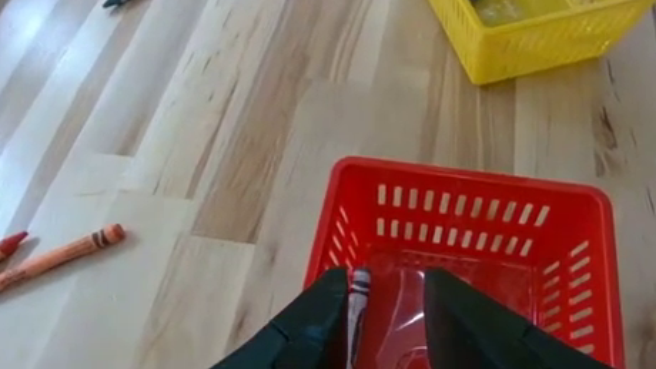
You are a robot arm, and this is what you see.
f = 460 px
How far is the point at (380, 137) to the basket floor at (405, 335)?

11.8 centimetres

does the point at (311, 292) sit closer to the lens than the basket floor at (405, 335) does

yes

does the camera sit more than 60 centimetres from the point at (342, 2)

no

Based on this photo, what's the distance between the point at (342, 2) and the point at (541, 27)?

15.1 centimetres

Is the point at (380, 137) further away from the camera than the point at (254, 366)?

yes

Tell me if the point at (341, 220) is nearer to the camera than 10 centimetres.

no

Taking depth into account, what's the distance between the point at (311, 292) and the point at (254, 366)?

2.8 centimetres

What distance is there between the point at (9, 308) and the point at (341, 220)?

18.5 centimetres

